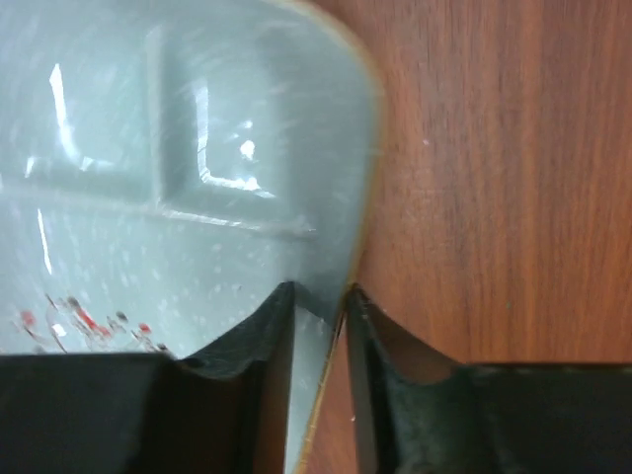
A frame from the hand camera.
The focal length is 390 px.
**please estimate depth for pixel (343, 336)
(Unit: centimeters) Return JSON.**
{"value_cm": 17.8}

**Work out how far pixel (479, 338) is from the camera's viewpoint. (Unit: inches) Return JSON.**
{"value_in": 6.9}

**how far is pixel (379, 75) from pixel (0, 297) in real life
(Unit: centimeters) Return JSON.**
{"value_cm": 18.5}

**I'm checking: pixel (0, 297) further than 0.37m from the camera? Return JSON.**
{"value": false}

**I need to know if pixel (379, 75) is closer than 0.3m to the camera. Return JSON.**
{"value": true}

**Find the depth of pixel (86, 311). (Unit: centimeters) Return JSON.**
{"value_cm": 17.1}

